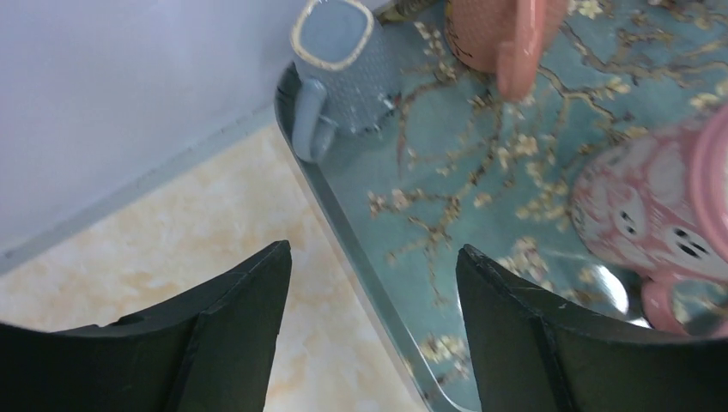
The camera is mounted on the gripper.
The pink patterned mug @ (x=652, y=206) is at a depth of 17.2 cm.
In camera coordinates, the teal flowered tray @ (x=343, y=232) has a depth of 26.9 cm.
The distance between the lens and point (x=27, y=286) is 30.6 cm.
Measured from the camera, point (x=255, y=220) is 29.0 cm away.
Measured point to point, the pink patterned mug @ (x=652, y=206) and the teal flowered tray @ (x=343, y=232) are 18.0 cm apart.
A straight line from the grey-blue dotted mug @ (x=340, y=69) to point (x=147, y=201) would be 21.0 cm long.
